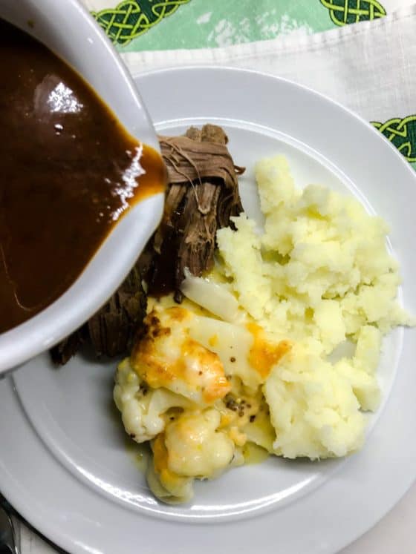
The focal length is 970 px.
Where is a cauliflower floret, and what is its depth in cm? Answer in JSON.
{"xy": [177, 358], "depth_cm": 52.6}
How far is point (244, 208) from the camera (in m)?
0.582
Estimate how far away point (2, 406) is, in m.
0.551
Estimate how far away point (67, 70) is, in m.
0.443
